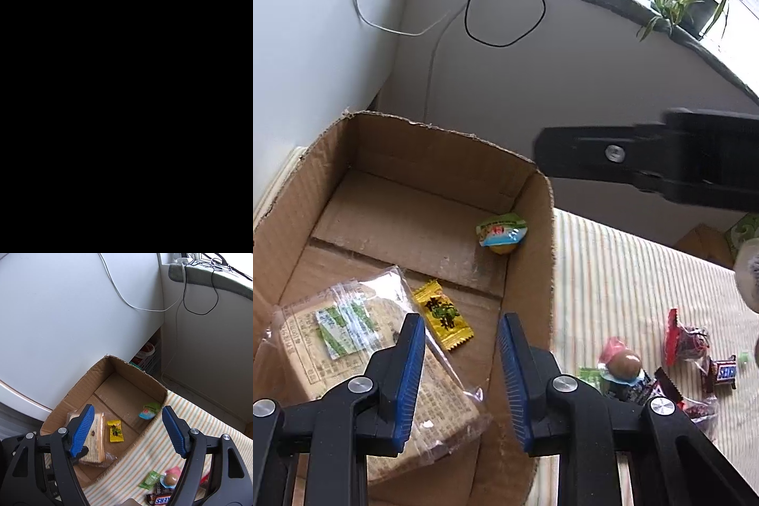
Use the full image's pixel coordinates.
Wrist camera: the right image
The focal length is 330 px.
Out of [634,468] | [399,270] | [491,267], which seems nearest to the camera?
[634,468]

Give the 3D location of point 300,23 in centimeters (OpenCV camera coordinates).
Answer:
(-16.2, -18.9, 17.6)

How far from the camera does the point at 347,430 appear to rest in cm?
5.8

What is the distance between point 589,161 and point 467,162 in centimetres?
16.2

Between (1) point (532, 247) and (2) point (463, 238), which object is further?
(2) point (463, 238)

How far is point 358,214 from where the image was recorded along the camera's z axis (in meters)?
0.233

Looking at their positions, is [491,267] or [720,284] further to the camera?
[720,284]

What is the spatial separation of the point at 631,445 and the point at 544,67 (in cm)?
62.4

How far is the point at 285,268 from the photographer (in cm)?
18.1

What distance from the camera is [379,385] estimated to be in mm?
77

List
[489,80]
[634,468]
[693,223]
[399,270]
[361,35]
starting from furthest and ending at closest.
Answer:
[693,223] → [489,80] → [361,35] → [399,270] → [634,468]

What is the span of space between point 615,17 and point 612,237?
42.7 centimetres

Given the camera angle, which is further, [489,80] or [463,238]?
[489,80]

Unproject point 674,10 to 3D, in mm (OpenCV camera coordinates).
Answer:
(314, -408, 391)

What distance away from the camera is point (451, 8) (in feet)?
1.470

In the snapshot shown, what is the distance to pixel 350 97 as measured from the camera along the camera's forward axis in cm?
38.2

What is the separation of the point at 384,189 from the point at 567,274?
17.3 centimetres

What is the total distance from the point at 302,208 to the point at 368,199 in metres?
0.061

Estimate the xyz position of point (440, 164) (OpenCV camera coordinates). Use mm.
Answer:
(-52, -71, 251)

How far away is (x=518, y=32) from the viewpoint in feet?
1.601

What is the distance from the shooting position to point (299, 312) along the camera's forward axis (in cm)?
15.3

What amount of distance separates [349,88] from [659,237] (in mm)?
956

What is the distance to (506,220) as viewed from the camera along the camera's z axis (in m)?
0.256
